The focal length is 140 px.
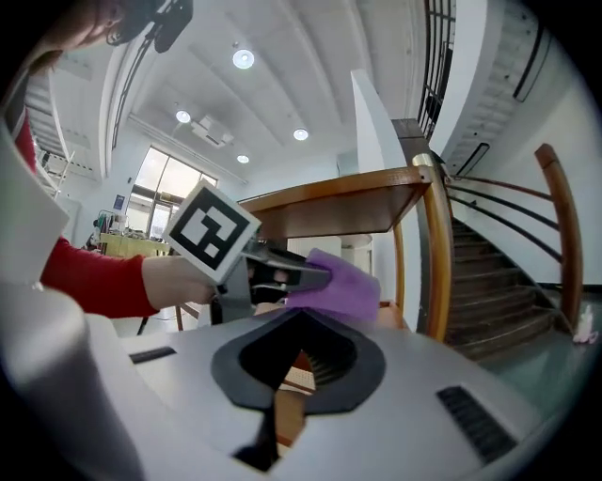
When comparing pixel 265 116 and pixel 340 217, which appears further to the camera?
pixel 265 116

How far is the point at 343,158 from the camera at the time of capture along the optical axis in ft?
16.44

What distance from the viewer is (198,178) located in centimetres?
482.9

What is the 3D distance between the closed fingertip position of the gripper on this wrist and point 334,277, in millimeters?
95

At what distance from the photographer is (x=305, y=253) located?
0.63 meters

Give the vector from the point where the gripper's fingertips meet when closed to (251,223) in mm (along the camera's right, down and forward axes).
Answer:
(-37, -67, 10)

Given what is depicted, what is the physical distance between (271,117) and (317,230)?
5.78m

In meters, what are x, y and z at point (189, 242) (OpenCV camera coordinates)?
(-0.092, 0.003, 0.096)

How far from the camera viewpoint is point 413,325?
15.60 inches

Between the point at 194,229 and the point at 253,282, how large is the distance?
74 mm

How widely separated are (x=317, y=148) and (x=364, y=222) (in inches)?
236.10

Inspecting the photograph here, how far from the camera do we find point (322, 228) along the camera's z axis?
331mm

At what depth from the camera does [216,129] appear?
356.8 centimetres

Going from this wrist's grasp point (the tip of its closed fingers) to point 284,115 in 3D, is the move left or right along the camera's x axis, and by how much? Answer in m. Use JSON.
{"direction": "left", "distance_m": 0.647}

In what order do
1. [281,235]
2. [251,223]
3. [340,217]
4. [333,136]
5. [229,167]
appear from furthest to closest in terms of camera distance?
[229,167]
[333,136]
[281,235]
[340,217]
[251,223]

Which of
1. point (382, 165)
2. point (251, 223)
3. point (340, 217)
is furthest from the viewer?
point (382, 165)

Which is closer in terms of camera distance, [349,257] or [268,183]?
[349,257]

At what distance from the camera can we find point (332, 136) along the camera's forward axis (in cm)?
478.2

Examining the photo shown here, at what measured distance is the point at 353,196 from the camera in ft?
0.48

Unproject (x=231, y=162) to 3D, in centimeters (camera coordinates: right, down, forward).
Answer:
(-328.3, -357.4, 561.6)

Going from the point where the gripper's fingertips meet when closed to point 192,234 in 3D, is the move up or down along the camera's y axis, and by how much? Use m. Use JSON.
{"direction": "up", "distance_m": 0.057}

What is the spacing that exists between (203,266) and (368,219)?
0.840 feet

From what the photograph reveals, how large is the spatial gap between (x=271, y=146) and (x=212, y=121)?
2.56 metres

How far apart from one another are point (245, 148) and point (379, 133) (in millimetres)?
6547

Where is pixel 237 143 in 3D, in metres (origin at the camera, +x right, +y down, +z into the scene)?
(-2.753, -4.041, 4.928)

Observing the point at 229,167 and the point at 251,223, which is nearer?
the point at 251,223

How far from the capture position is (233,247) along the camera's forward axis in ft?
0.36
